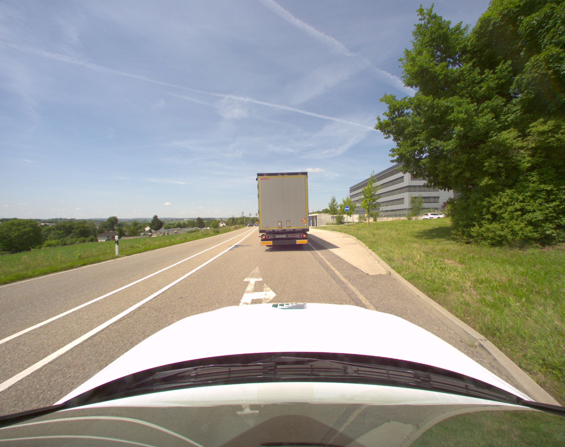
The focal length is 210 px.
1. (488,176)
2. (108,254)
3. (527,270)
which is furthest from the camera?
(108,254)

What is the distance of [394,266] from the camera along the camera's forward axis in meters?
6.01

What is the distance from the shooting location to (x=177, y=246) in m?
16.5

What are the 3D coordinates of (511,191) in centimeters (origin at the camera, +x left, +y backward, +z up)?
(-807, -735, 112)

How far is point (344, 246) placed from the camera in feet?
40.5

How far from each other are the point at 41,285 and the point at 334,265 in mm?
8575

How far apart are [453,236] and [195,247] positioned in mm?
14612

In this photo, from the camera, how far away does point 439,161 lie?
908 centimetres

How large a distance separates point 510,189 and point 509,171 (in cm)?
71

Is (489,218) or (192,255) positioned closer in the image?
(489,218)

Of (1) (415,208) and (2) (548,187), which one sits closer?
(2) (548,187)

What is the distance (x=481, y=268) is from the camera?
527cm

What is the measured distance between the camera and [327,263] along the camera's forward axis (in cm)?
772

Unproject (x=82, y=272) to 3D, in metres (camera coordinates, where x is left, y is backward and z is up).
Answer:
(7.21, -7.86, -1.75)

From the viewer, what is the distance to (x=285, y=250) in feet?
37.0

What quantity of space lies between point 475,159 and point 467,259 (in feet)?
14.7

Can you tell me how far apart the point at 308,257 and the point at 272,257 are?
1.53 m

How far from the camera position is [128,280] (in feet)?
20.5

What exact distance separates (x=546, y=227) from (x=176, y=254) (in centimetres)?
1509

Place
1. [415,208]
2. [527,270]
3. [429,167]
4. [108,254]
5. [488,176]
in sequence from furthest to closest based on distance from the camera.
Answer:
1. [415,208]
2. [108,254]
3. [429,167]
4. [488,176]
5. [527,270]

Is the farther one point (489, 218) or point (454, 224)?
point (454, 224)

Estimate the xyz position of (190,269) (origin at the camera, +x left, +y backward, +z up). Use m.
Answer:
(3.15, -7.37, -1.54)

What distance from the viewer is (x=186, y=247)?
1514cm
